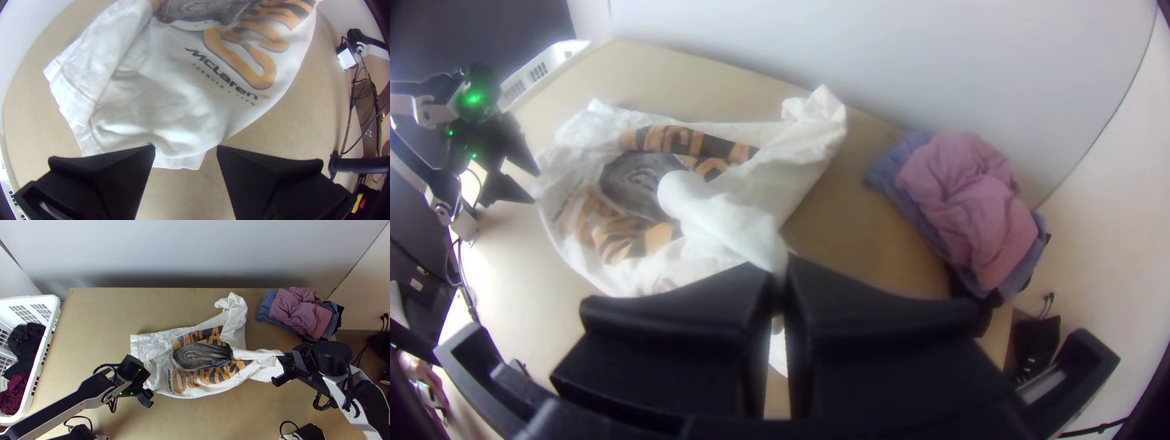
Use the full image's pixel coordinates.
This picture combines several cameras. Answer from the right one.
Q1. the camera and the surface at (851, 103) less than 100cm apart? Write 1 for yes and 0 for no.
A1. 1

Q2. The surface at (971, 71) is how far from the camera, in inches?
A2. 19.8in

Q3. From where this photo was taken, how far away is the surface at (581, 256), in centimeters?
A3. 27.8cm

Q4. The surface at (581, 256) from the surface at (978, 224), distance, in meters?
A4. 0.495m

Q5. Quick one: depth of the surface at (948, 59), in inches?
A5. 20.2in

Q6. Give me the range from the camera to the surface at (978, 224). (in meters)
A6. 0.279m

